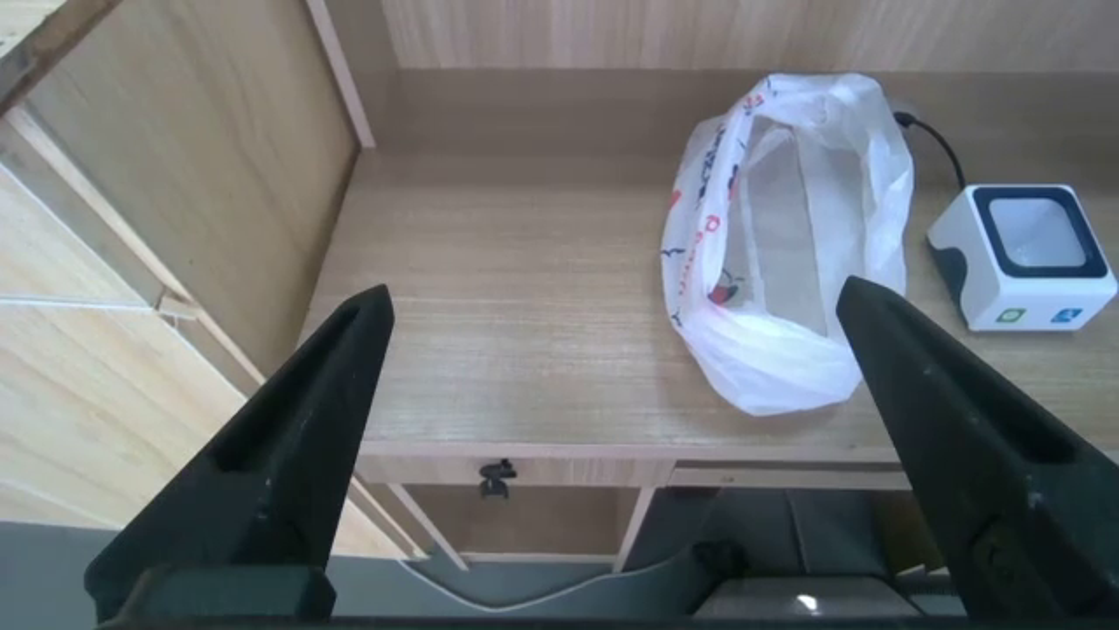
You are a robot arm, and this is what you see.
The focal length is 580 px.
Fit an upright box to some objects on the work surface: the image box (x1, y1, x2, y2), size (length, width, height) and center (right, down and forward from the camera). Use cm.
1. white plastic bag: [661, 75, 913, 415], [35.7, 19.2, 9.8], [19.4, -8.5, 49.6] cm

